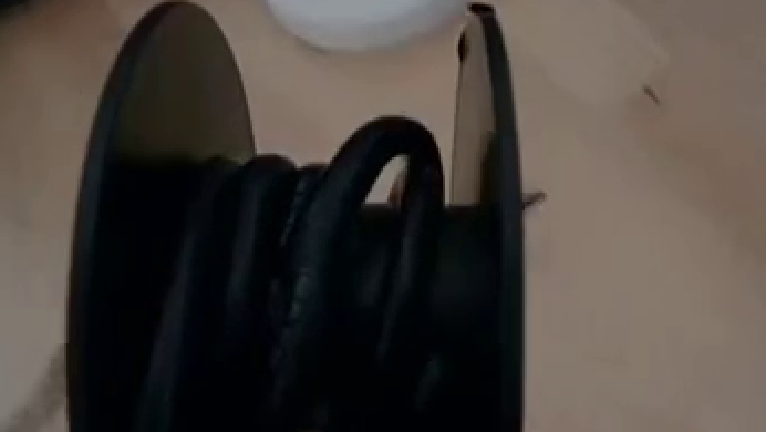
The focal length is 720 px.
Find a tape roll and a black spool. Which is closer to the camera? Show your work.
Tape roll: pixel (368, 18), depth: about 29.9 cm
Black spool: pixel (284, 313), depth: about 8.3 cm
Comparison: 8.3 < 29.9
Answer: black spool
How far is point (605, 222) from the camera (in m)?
0.267
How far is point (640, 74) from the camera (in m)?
0.284
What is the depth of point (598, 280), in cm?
26.1
